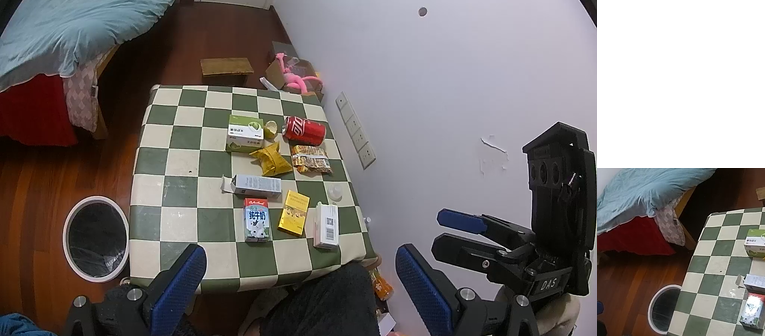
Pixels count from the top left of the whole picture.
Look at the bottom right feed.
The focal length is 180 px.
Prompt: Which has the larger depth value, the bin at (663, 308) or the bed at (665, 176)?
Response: The bed

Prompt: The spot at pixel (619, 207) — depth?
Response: 117.1cm

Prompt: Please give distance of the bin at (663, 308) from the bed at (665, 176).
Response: 80.6cm

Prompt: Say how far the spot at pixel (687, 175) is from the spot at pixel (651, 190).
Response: 27.4cm

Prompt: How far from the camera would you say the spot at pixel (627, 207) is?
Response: 108.4cm

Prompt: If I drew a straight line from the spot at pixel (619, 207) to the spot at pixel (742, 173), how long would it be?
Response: 137.5cm

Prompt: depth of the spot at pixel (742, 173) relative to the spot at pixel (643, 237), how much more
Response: 46.2cm

